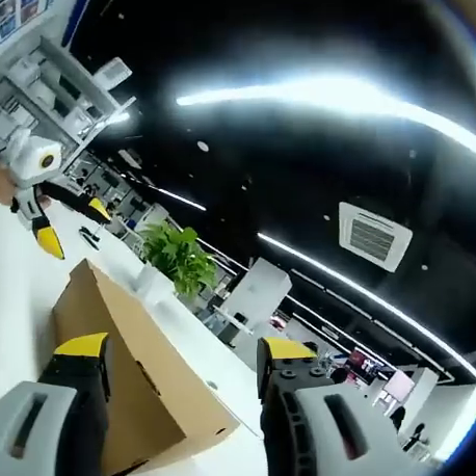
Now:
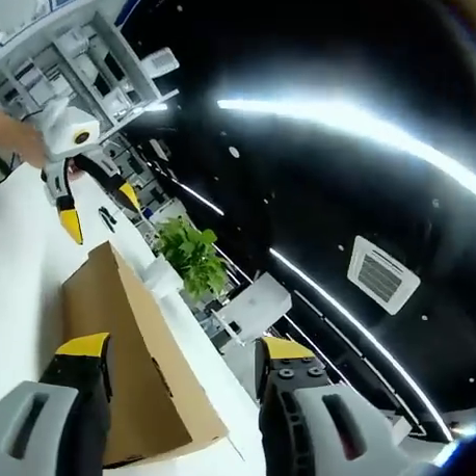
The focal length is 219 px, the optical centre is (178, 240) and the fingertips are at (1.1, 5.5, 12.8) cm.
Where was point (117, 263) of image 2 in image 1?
[97, 279]
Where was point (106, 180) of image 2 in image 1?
[75, 201]
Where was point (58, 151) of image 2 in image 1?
[27, 176]
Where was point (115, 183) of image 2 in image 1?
[83, 202]
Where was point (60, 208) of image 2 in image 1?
[36, 229]
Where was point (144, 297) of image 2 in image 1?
[133, 308]
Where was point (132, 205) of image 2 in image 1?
[106, 219]
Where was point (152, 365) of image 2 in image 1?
[138, 369]
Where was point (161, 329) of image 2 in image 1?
[154, 337]
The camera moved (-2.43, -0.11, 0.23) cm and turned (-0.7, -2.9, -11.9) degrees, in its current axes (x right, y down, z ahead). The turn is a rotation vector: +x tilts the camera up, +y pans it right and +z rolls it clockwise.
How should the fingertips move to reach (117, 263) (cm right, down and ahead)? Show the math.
Match in image 1: (97, 279)
Lens distortion: too large to triangulate
Depth by eye ~ 28.8 cm
Right of the camera = (x - centre x) * depth / focal length = (117 - 178) * 28.8 / 219 = -8.0 cm
Down from the camera = (y - centre y) * depth / focal length = (263 - 240) * 28.8 / 219 = 3.0 cm
From the fingertips = (right, down, depth) - fingertips = (-8.0, 3.0, 28.8) - (1.1, 5.5, 12.8) = (-9.1, -2.5, 16.0) cm
Between the fingers? no
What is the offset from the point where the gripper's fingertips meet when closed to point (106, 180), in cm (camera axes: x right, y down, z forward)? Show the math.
Match in image 1: (75, 201)
Lens distortion: too large to triangulate
Depth by eye ~ 30.8 cm
Right of the camera ~ -10.8 cm
Down from the camera ~ -9.1 cm
From the fingertips = (right, down, depth) - fingertips = (-10.8, -9.1, 30.8) - (1.1, 5.5, 12.8) = (-11.9, -14.6, 18.0) cm
Between the fingers? no
